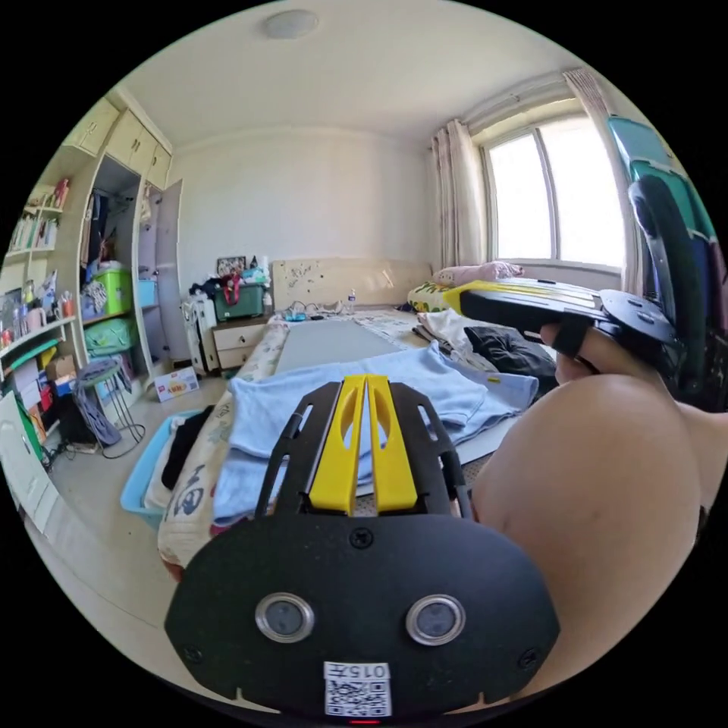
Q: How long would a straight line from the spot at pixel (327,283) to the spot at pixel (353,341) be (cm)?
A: The distance is about 155.2cm.
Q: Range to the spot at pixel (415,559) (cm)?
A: 3.9cm or so.
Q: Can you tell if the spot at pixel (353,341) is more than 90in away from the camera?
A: No
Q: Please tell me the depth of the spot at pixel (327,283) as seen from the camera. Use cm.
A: Roughly 218.1cm.
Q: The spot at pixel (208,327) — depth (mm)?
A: Roughly 1547mm from the viewpoint.
